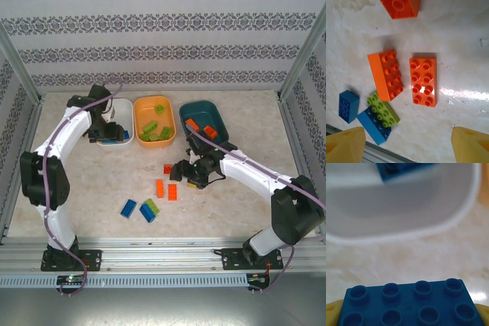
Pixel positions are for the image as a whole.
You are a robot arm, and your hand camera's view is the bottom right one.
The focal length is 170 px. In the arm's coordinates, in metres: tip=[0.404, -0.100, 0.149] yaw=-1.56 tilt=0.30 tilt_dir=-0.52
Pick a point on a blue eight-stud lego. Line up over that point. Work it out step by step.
Blue eight-stud lego: pixel (413, 314)
Going straight down, the gripper lands at: (411, 311)
Offset right in the image ≈ -0.001 m
Offset up in the image ≈ 0.007 m
Image right, in the arm's axes = (cos(yaw), sin(yaw)) = (cos(-1.56), sin(-1.56)) = (0.011, -1.000)
Image up, in the arm's axes = (-sin(yaw), cos(yaw)) = (1.000, 0.011)
Move = offset right × image right + offset up × image up = -0.001 × (0.011, -1.000) + 0.007 × (1.000, 0.011) = (0.007, 0.001) m
Target = tip + move = (0.404, -0.100) + (0.007, 0.001) = (0.411, -0.099) m
Distance to move = √(0.007² + 0.001²) = 0.007 m
Already lined up (within 0.02 m)? 0.007 < 0.02, so yes
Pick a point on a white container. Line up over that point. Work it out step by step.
White container: pixel (464, 209)
Going straight down, the gripper lands at: (411, 311)
Offset right in the image ≈ 0.059 m
Offset up in the image ≈ 0.058 m
Image right, in the arm's axes = (cos(yaw), sin(yaw)) = (cos(-1.56), sin(-1.56)) = (0.011, -1.000)
Image up, in the arm's axes = (-sin(yaw), cos(yaw)) = (1.000, 0.011)
Move = offset right × image right + offset up × image up = 0.059 × (0.011, -1.000) + 0.058 × (1.000, 0.011) = (0.059, -0.058) m
Target = tip + move = (0.404, -0.100) + (0.059, -0.058) = (0.463, -0.158) m
Distance to move = √(0.059² + (-0.058)²) = 0.083 m
Already lined up (within 0.02 m)? 0.083 ≥ 0.02, so no
